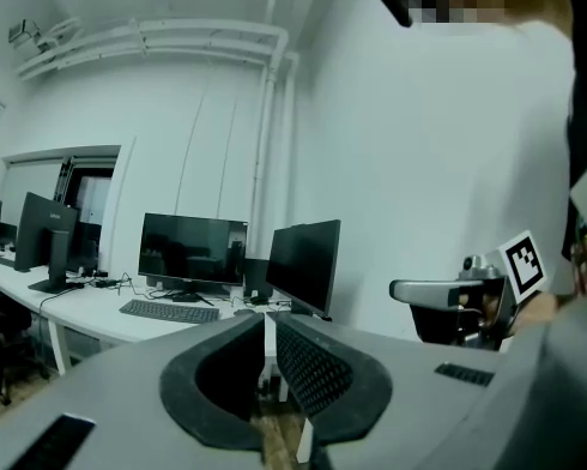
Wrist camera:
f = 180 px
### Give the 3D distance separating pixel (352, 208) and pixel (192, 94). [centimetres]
approx 159.5 cm

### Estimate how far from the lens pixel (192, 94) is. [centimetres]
Estimated at 115.5 cm.

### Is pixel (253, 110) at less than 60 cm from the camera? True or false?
false

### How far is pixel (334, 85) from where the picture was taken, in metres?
Close to 1.120 m.

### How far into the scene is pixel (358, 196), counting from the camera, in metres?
0.870 m from the camera.

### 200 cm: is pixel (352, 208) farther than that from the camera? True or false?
false

